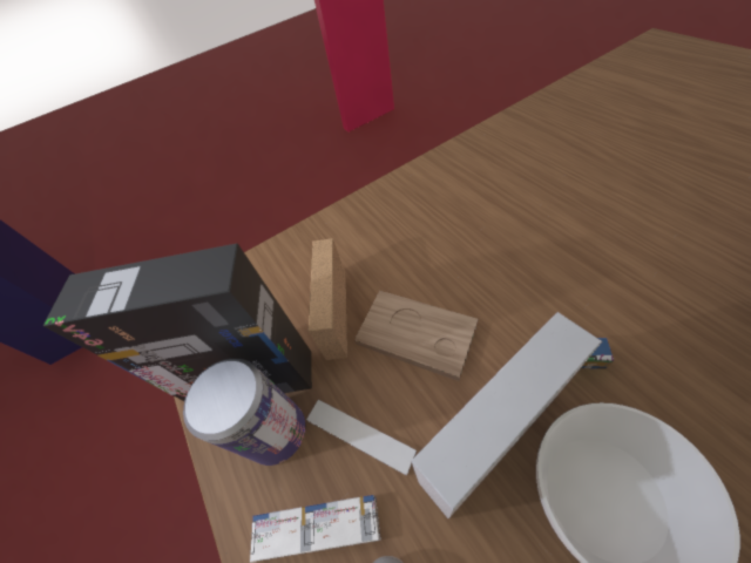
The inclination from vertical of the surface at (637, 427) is 14°.
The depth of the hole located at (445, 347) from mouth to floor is 0.4 centimeters.
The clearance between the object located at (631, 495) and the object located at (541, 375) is 1.2 centimeters.
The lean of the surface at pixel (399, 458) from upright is 90°.
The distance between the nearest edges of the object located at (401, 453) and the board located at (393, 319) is 7.7 centimeters.
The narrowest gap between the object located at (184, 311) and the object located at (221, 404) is 0.8 centimeters.
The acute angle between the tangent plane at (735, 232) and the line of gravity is 90°.
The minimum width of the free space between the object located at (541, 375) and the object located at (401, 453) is 1.3 centimeters.
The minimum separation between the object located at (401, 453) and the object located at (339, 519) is 2.8 centimeters.
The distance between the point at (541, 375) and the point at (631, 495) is 15.6 centimeters.
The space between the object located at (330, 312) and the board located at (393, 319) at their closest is 1.1 centimeters.
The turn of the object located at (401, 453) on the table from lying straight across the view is 27°.
